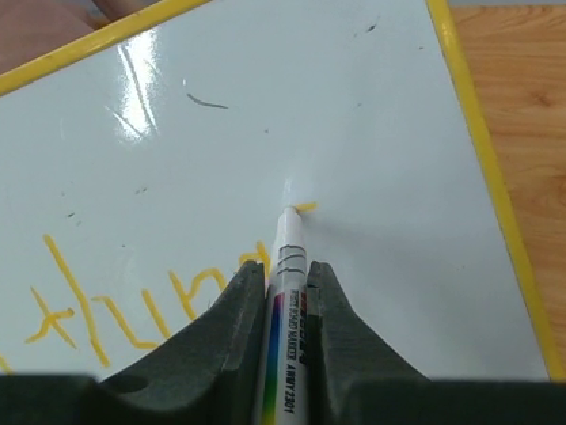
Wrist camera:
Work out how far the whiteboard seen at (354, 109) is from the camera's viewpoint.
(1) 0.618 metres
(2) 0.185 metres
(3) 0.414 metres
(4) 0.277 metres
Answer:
(2) 0.185 metres
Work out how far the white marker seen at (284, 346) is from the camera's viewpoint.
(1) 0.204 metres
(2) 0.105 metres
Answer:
(2) 0.105 metres
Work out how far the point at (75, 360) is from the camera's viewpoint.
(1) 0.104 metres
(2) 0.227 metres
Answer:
(2) 0.227 metres
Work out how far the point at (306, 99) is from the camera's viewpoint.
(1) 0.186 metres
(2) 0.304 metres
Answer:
(1) 0.186 metres
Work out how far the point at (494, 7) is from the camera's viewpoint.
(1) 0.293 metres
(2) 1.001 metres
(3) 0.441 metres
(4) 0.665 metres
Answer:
(3) 0.441 metres
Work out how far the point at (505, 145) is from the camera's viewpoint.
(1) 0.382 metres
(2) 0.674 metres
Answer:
(1) 0.382 metres
